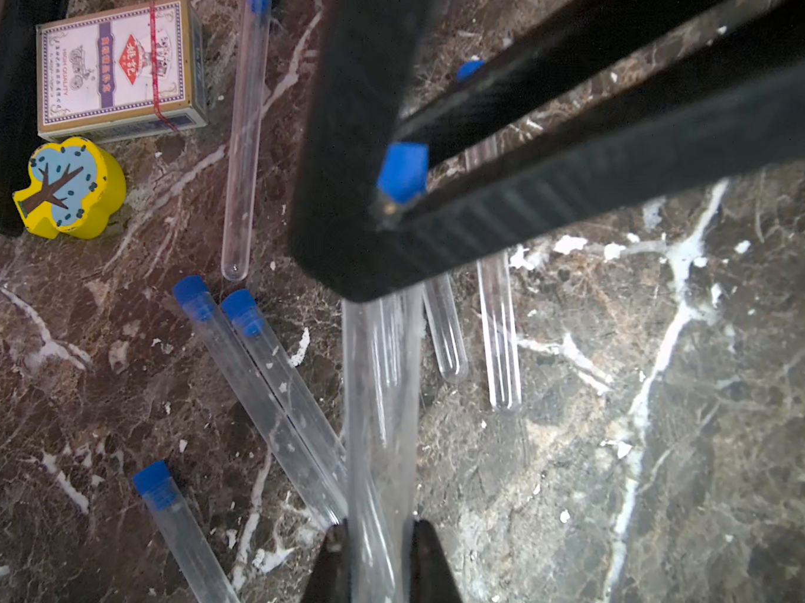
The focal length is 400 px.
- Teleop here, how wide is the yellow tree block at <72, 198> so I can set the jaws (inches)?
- 2.0 inches
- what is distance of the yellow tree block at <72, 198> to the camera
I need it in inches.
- 8.4 inches
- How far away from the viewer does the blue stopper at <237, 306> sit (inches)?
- 7.9 inches
